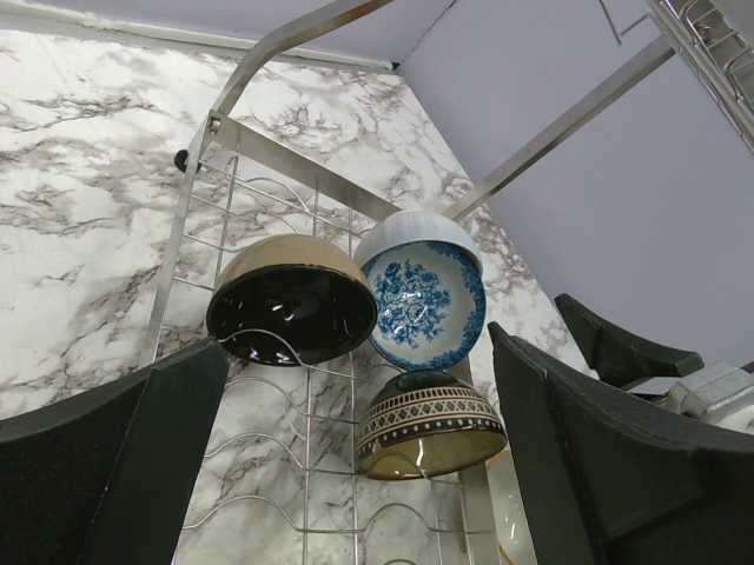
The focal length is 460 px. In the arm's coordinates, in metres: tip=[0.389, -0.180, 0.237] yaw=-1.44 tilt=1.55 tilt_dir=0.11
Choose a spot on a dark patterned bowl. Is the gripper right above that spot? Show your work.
Dark patterned bowl: at (428, 426)
Spot straight below the gripper: (148, 491)
Gap right in the picture ~ 0.128 m
Gap up in the picture ~ 0.035 m
Picture right, in the arm's axes = (cos(yaw), sin(yaw)) = (cos(-1.44), sin(-1.44)) = (0.130, -0.991)
Picture up, in the arm's axes = (-sin(yaw), cos(yaw)) = (0.991, 0.130)
Move = gap right * picture right + gap up * picture up = 0.128 * (0.130, -0.991) + 0.035 * (0.991, 0.130) = (0.051, -0.122) m
Goal = tip + move = (0.389, -0.180) + (0.051, -0.122) = (0.440, -0.302) m
Distance to move = sqrt(0.051**2 + (-0.122)**2) = 0.132 m
Lined up (within 0.02 m)? 0.132 >= 0.02, so no
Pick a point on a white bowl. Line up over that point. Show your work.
White bowl: at (409, 226)
Spot straight below the gripper: (148, 491)
Gap right in the picture ~ 0.107 m
Gap up in the picture ~ 0.192 m
Picture right, in the arm's axes = (cos(yaw), sin(yaw)) = (cos(-1.44), sin(-1.44)) = (0.130, -0.991)
Picture up, in the arm's axes = (-sin(yaw), cos(yaw)) = (0.991, 0.130)
Move = gap right * picture right + gap up * picture up = 0.107 * (0.130, -0.991) + 0.192 * (0.991, 0.130) = (0.204, -0.081) m
Goal = tip + move = (0.389, -0.180) + (0.204, -0.081) = (0.593, -0.261) m
Distance to move = sqrt(0.204**2 + (-0.081)**2) = 0.219 m
Lined up before moving (within 0.02 m)? 0.219 >= 0.02, so no
